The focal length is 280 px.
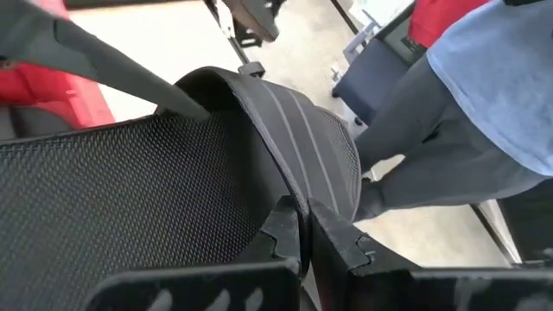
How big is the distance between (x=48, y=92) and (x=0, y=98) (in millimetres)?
51

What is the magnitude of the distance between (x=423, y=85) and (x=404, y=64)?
0.641 metres

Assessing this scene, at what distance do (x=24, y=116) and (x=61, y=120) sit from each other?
0.040 metres

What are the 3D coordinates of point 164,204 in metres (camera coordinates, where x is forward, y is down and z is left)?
(0.121, 0.020, 0.049)

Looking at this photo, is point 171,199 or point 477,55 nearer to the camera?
point 171,199

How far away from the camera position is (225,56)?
63.8 centimetres

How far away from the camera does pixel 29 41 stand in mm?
74

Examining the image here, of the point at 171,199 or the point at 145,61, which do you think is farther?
the point at 145,61

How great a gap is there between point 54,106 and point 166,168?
0.402m

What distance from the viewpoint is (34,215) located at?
0.106 metres

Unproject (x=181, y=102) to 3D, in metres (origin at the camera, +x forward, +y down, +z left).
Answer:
(0.105, -0.021, 0.037)

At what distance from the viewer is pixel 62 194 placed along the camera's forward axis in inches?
4.35

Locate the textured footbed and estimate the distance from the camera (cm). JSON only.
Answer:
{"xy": [130, 190], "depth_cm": 11.8}

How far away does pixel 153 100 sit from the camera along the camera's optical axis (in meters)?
0.099

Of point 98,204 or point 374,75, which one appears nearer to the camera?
point 98,204

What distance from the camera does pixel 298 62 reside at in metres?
1.991

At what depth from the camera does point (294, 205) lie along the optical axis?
9.6cm

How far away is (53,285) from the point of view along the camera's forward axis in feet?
0.338
